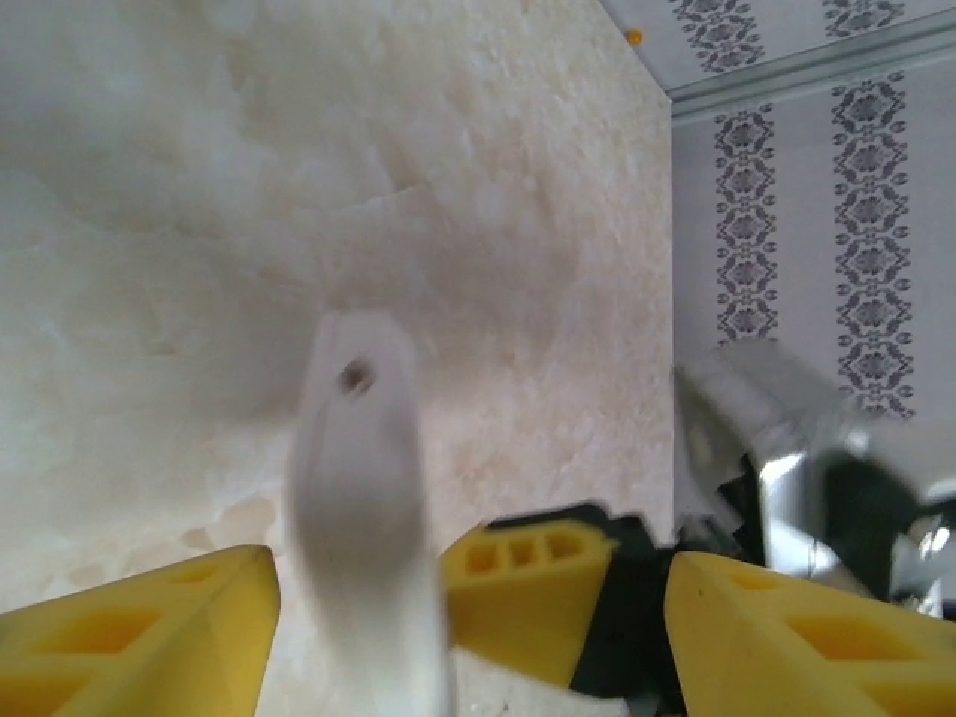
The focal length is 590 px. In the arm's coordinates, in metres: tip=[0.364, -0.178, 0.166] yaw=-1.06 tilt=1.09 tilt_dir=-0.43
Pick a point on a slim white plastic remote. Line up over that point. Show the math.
Slim white plastic remote: pixel (356, 484)
Where the gripper would land: (53, 501)
Gap right in the picture ≈ 0.127 m
Gap up in the picture ≈ -0.005 m (measured in the arm's xy plane; from this camera angle, the point appears above the landing spot)
Picture right, in the arm's axes = (cos(yaw), sin(yaw)) = (cos(-1.06), sin(-1.06)) = (0.489, -0.872)
Picture up, in the arm's axes = (-sin(yaw), cos(yaw)) = (0.872, 0.489)
Move = gap right × picture right + gap up × picture up = 0.127 × (0.489, -0.872) + (-0.005) × (0.872, 0.489) = (0.058, -0.113) m
Target = tip + move = (0.364, -0.178) + (0.058, -0.113) = (0.422, -0.291) m
Length of the move = √(0.058² + (-0.113)²) = 0.127 m
Already lined up (within 0.02 m)? 0.127 ≥ 0.02, so no
